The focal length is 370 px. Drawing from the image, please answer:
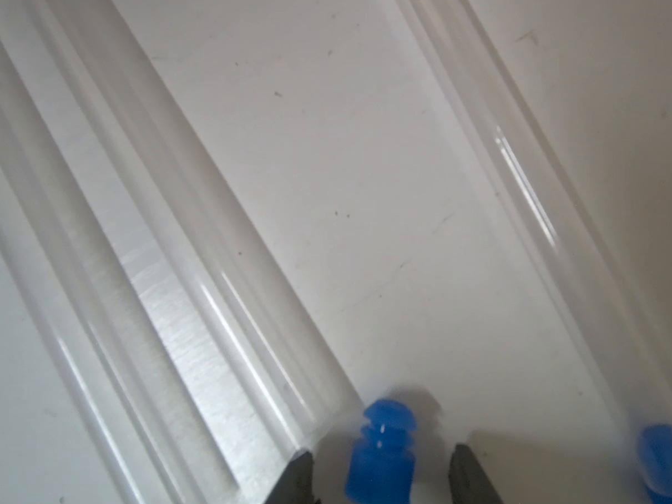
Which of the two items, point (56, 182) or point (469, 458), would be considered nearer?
point (469, 458)

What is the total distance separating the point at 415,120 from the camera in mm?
103

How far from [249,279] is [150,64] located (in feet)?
0.214

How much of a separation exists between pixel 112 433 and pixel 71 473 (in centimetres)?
1.5

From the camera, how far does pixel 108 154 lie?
11.4 cm

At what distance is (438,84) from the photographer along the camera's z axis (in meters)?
0.103

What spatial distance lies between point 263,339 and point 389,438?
41 millimetres

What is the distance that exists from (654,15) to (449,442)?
12.4 centimetres

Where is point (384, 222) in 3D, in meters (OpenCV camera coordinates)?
(0.014, -0.008, 0.102)

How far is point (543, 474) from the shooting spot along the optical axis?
92 millimetres

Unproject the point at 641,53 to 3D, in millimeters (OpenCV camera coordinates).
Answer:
(85, -52, 97)

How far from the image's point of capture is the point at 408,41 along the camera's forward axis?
0.105 metres

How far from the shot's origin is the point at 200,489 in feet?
0.338

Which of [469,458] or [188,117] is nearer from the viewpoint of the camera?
[469,458]

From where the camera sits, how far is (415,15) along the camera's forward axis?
0.106 metres

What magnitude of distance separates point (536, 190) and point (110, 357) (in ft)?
0.409

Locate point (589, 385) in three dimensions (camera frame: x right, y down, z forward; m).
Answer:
(0.067, 0.033, 0.092)

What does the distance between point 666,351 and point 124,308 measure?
147 millimetres

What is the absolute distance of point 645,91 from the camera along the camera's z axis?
3.77 inches

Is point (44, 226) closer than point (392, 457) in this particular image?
No

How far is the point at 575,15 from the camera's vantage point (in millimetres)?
100
